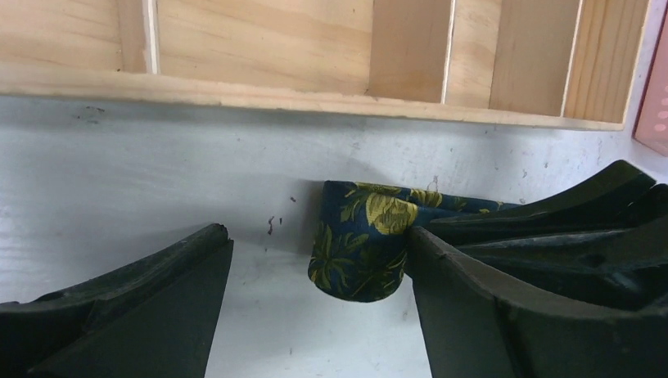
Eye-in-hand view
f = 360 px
**Question:** How far away from the viewer does pixel 173,314 sit? Use metres.
**Answer:** ~0.096 m

**Question:** Q: distance between pixel 227,48 and the wooden tray at 255,92? Use metres.
**Answer:** ~0.050 m

**Question:** Which is the more faraway one, pixel 182,301 or pixel 227,48?
**Answer:** pixel 227,48

**Question:** Please compute the straight-line distance between pixel 408,128 and pixel 173,314. Use metres.
**Answer:** ~0.158 m

**Question:** How far is it from pixel 299,288 over to pixel 182,301? Use metres.
**Answer:** ~0.087 m

